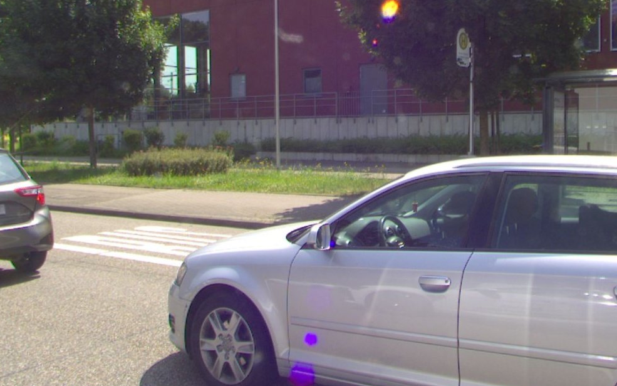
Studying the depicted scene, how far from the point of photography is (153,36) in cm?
2264

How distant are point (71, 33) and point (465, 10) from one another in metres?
14.6

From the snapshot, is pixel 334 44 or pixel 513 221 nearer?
pixel 513 221

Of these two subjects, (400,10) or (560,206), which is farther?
(400,10)

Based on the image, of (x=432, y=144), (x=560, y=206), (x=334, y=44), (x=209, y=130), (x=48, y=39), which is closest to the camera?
(x=560, y=206)

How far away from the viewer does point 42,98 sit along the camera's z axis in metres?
27.0

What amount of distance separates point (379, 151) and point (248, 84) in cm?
1036

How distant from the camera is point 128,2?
2158 cm

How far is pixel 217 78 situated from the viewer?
111 feet

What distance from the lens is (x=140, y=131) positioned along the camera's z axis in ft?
105

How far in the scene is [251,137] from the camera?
3047 centimetres

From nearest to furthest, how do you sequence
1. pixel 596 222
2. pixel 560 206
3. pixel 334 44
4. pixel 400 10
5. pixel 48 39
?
pixel 596 222 → pixel 560 206 → pixel 400 10 → pixel 48 39 → pixel 334 44

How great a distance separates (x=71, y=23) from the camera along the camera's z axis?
20.8 m

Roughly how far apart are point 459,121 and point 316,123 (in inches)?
274

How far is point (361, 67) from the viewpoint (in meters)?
28.6

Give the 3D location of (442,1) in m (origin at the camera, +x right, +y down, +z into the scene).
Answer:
(2.65, -3.62, 11.72)

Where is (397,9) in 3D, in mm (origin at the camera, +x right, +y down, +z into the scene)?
(1868, -3686, 12489)

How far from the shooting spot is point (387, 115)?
26.0m

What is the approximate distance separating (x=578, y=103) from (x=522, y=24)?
1315 centimetres

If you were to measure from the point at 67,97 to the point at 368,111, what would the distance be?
13.1 m

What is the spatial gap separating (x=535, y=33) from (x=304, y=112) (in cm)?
1967

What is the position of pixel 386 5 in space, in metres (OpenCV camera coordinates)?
(1.64, -3.80, 12.62)

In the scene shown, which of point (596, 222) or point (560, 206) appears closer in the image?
point (596, 222)
